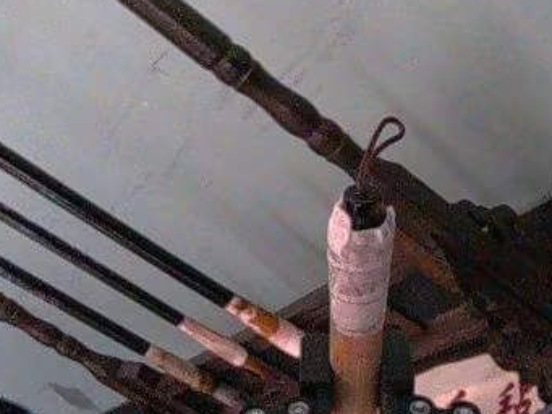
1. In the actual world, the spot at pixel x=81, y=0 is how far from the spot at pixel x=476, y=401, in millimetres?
Best guess: 301 millimetres.
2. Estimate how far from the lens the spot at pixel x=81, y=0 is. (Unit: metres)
I'd estimate 0.356 metres.
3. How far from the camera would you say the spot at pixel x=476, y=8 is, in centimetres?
Roughly 28.9 centimetres.
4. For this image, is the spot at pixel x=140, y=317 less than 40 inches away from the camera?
Yes
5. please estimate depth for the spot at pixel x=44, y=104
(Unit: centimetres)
43.5 centimetres.
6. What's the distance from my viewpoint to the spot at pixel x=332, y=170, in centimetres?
40.6 centimetres.
